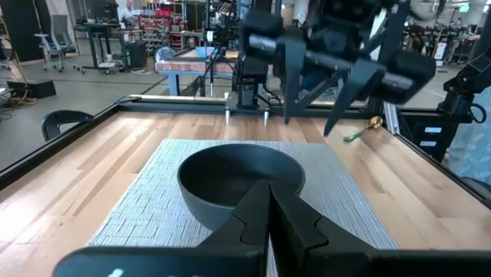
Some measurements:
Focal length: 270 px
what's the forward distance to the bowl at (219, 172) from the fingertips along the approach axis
Looks like 24.6 cm.
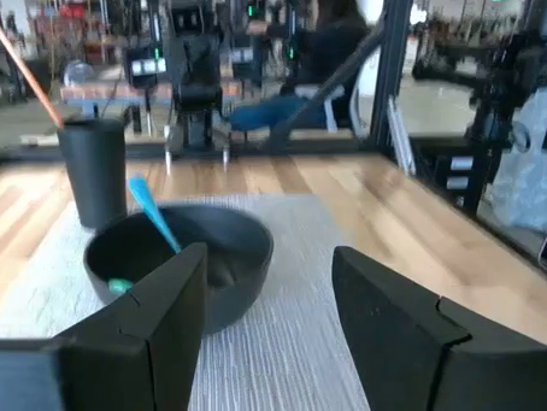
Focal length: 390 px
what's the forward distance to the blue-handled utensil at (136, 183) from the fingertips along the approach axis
Looks like 26.7 cm.
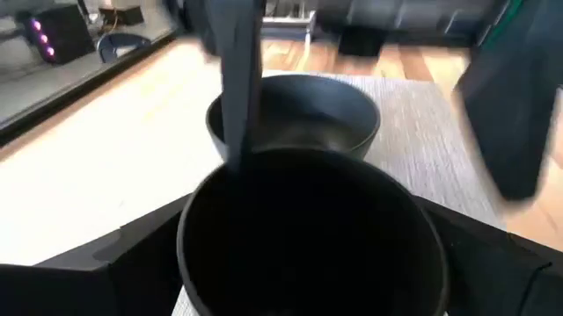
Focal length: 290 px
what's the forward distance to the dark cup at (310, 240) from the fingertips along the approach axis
Looks like 2.3 cm.
